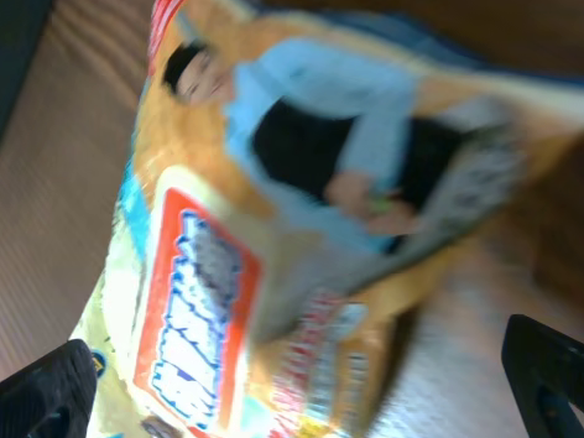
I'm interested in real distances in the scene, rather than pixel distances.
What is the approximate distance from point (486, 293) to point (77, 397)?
11.1 cm

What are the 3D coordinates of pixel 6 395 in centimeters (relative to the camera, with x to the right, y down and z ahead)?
(-4.8, 3.0, 6.7)

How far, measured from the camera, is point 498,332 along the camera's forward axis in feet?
0.39

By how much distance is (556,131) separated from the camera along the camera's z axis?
0.08 meters

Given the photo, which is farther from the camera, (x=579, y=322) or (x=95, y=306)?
(x=95, y=306)

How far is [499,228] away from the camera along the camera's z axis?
0.12 meters

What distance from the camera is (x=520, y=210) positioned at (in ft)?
0.38

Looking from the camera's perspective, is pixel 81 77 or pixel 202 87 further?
pixel 81 77

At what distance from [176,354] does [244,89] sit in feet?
0.28

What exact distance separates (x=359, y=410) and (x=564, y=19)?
12.0cm

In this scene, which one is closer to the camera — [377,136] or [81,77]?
[377,136]

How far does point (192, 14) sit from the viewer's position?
4.44 inches

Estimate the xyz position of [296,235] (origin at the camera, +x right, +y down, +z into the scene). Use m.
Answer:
(0.001, 0.004, 0.093)

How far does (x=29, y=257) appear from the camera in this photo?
0.760 ft

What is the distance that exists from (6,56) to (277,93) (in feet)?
0.68

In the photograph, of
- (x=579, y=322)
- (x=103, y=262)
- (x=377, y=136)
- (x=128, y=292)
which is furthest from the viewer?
(x=103, y=262)

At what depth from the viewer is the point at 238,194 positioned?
0.327 feet

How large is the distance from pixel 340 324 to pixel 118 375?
10.0 centimetres

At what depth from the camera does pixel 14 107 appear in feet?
0.79

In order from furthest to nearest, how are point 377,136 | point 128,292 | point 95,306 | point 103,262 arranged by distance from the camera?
point 103,262, point 95,306, point 128,292, point 377,136

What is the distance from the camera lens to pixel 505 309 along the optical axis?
0.384 ft

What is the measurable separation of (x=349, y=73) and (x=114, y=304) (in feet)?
0.36

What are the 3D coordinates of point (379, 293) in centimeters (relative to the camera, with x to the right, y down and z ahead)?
(2.0, 1.8, 9.4)
